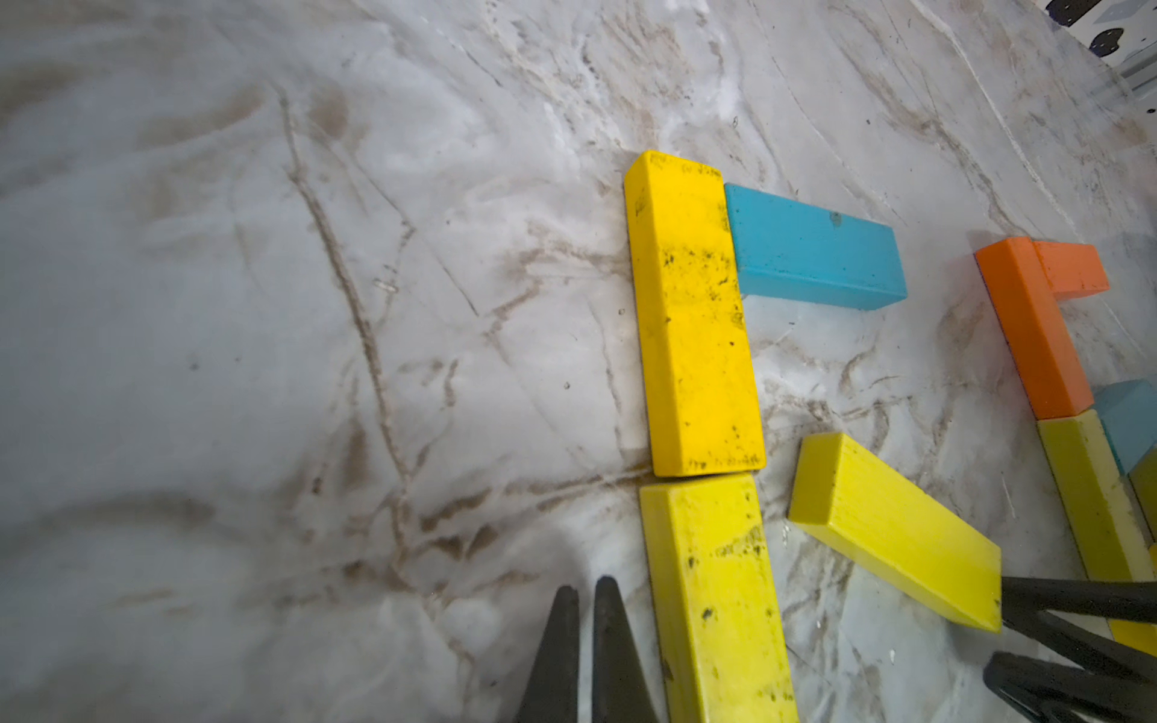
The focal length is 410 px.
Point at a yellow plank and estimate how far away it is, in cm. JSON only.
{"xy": [857, 505], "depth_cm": 12.5}
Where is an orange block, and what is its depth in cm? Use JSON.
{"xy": [1034, 327], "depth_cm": 20.8}
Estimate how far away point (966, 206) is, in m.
0.232
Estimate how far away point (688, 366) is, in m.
0.110
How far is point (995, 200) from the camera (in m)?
0.249
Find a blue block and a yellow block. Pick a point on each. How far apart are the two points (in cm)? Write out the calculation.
Blue block: pixel (817, 254), depth ≈ 14.3 cm
Yellow block: pixel (713, 588), depth ≈ 9.9 cm
Offset across the image ≈ 10.2 cm
Depth offset = 14.3 − 9.9 = 4.4 cm
Distance = √(offset across the image² + depth offset²) = √(10.2² + 4.4²) = 11.1 cm
